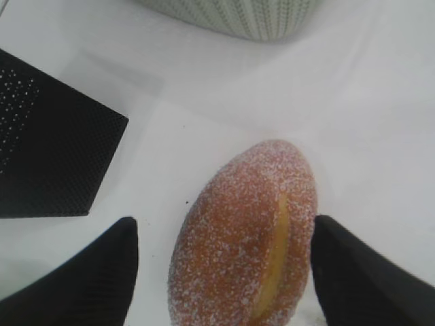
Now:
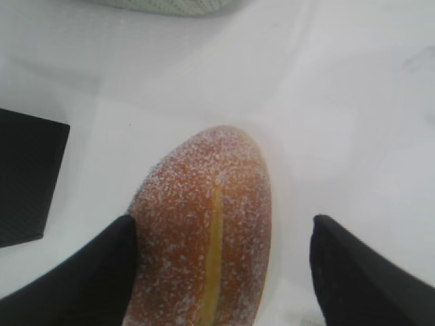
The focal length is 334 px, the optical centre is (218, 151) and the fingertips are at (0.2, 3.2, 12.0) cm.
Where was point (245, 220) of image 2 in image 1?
[308, 224]
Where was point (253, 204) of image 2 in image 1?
[313, 211]
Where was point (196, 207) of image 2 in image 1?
[268, 207]
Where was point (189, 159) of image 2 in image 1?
[259, 165]
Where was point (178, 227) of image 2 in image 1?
[253, 223]
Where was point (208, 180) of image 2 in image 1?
[275, 186]
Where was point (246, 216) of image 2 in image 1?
[309, 221]
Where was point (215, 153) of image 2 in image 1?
[278, 163]
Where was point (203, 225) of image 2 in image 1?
[272, 223]
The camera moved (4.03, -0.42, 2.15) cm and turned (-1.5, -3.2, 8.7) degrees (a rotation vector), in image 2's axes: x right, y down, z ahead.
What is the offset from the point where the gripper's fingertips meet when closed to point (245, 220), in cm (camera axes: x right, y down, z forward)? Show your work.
Same point in image 1: (308, 224)
Lens distortion: small
With the camera's turn undone = (308, 224) rotated by (1.5, 3.2, -8.7) degrees = (337, 200)
Shift in x = 337 − 245 = 92 px
Pixels from centre = 337 − 218 = 119 px
Depth = (focal length × move right − pixels from centre × move ahead) ÷ shift = (334 × 4.03 − 119 × 2.15) ÷ 92 = (1346.02 − 255.85) ÷ 92 = 1090.17 ÷ 92 = 11.8 cm
Right of the camera = (x − centre x) × depth ÷ focal length = (245 − 218) × 11.8 ÷ 334 = 1.0 cm
Down from the camera = (y − centre y) × depth ÷ focal length = (220 − 151) × 11.8 ÷ 334 = 2.4 cm
Offset = (right, down, depth) − fingertips = (1.0, 2.4, 11.8) − (0.2, 3.2, 12.0) = (0.8, -0.8, -0.2) cm
Between the fingers? yes
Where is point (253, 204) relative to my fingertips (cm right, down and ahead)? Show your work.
Same point in image 1: (313, 211)
Lens distortion: small
With the camera's turn undone = (313, 211) rotated by (1.5, 3.2, -8.7) degrees = (341, 186)
Shift in x = 341 − 253 = 88 px
Pixels from centre = 341 − 218 = 123 px
Depth = (focal length × move right − pixels from centre × move ahead) ÷ shift = (334 × 4.03 − 123 × 2.15) ÷ 88 = (1346.02 − 264.45) ÷ 88 = 1081.57 ÷ 88 = 12.3 cm
Right of the camera = (x − centre x) × depth ÷ focal length = (253 − 218) × 12.3 ÷ 334 = 1.3 cm
Down from the camera = (y − centre y) × depth ÷ focal length = (204 − 151) × 12.3 ÷ 334 = 2.0 cm
Offset = (right, down, depth) − fingertips = (1.3, 2.0, 12.3) − (0.2, 3.2, 12.0) = (1.1, -1.2, 0.3) cm
Between the fingers? maybe
